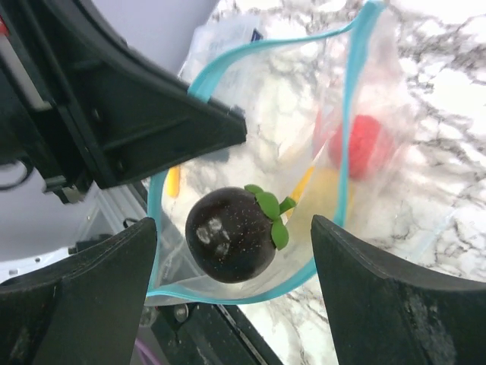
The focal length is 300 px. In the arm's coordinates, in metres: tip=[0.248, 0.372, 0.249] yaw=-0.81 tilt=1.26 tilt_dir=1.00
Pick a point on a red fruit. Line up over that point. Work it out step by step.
Red fruit: at (372, 150)
Going straight down, the gripper lands at: (361, 252)
Error right in the picture ≈ 0.031 m
Error up in the picture ≈ 0.105 m
Picture right, in the arm's axes = (cos(yaw), sin(yaw)) = (cos(-0.81), sin(-0.81)) = (0.689, -0.724)
Picture up, in the arm's axes = (-sin(yaw), cos(yaw)) = (0.724, 0.689)
Move = error right * picture right + error up * picture up = 0.031 * (0.689, -0.724) + 0.105 * (0.724, 0.689) = (0.097, 0.050) m
Goal = tip + move = (0.248, 0.372) + (0.097, 0.050) = (0.345, 0.422) m
Distance to move = sqrt(0.097^2 + 0.050^2) = 0.109 m
Lined up to begin with (within 0.02 m)? 0.109 >= 0.02, so no
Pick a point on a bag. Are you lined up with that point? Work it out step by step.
Bag: at (323, 99)
Going straight down, the gripper lands at: (361, 252)
Error right in the picture ≈ -0.023 m
Error up in the picture ≈ 0.200 m
Picture right, in the arm's axes = (cos(yaw), sin(yaw)) = (cos(-0.81), sin(-0.81)) = (0.689, -0.724)
Picture up, in the arm's axes = (-sin(yaw), cos(yaw)) = (0.724, 0.689)
Move = error right * picture right + error up * picture up = -0.023 * (0.689, -0.724) + 0.200 * (0.724, 0.689) = (0.129, 0.154) m
Goal = tip + move = (0.248, 0.372) + (0.129, 0.154) = (0.377, 0.526) m
Distance to move = sqrt(0.129^2 + 0.154^2) = 0.201 m
Lined up (within 0.02 m)? 0.201 >= 0.02, so no
